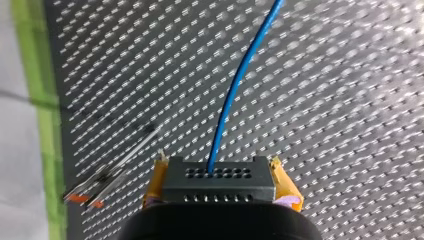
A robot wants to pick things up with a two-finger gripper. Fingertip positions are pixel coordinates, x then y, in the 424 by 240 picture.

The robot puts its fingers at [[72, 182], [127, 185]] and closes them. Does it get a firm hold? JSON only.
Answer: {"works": true}

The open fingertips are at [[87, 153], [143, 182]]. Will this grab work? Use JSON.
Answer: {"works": false, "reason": "misses"}

